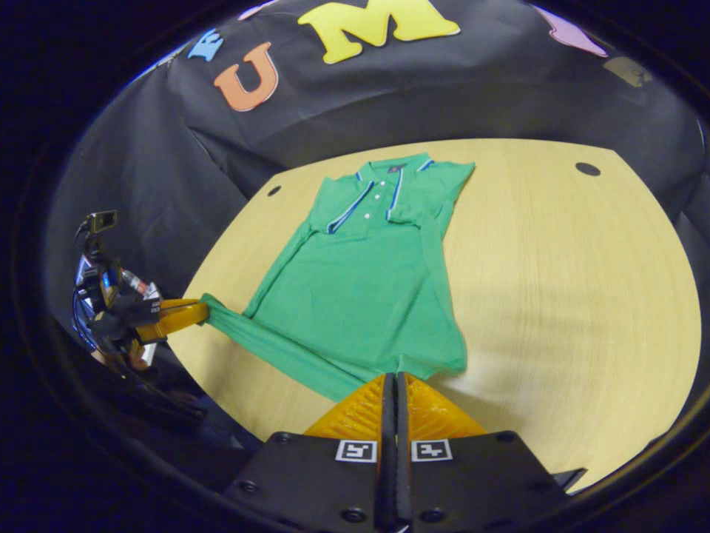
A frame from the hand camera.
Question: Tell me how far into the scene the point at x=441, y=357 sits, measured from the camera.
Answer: Roughly 21.0cm.

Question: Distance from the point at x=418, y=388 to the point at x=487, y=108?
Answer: Roughly 61.3cm.

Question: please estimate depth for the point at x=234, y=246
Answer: Roughly 59.5cm.

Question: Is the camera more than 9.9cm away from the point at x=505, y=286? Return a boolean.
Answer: True

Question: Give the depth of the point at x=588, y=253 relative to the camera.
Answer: Roughly 18.6cm.

